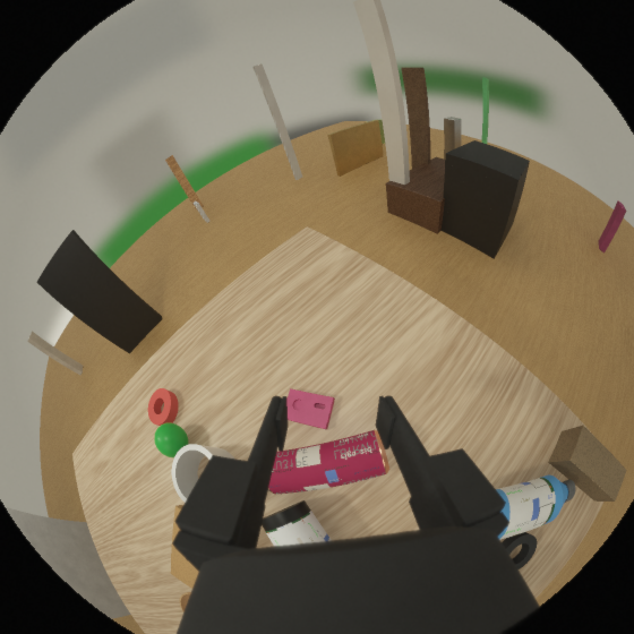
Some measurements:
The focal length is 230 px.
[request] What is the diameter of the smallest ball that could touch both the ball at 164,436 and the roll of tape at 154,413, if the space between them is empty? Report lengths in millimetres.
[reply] 19 mm
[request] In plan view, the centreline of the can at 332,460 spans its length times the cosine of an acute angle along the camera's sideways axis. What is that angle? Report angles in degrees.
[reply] 12 deg
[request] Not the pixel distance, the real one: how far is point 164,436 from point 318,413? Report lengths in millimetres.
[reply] 228 mm
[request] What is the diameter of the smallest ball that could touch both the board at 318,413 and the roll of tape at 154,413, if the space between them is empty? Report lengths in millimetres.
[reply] 206 mm
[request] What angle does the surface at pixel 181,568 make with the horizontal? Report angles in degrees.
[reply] 0 deg
